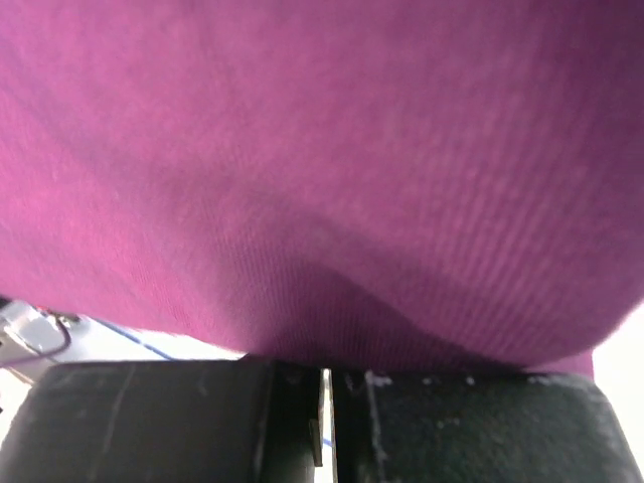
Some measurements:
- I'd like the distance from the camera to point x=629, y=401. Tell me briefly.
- The distance from the camera to point x=629, y=401 is 13.3 cm.
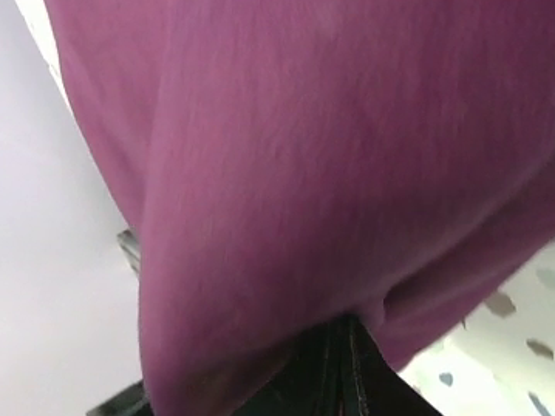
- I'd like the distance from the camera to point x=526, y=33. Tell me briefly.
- The distance from the camera to point x=526, y=33 is 7.7 cm.
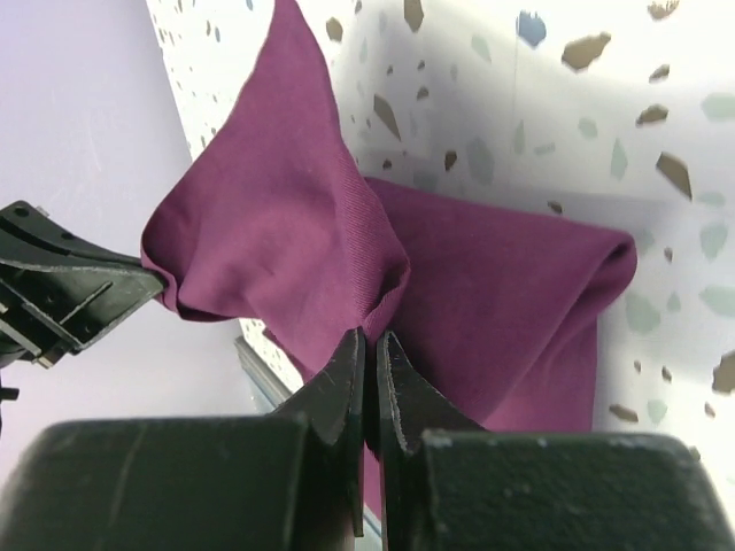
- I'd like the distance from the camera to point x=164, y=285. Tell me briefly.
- The distance from the camera to point x=164, y=285 is 29.1 cm.
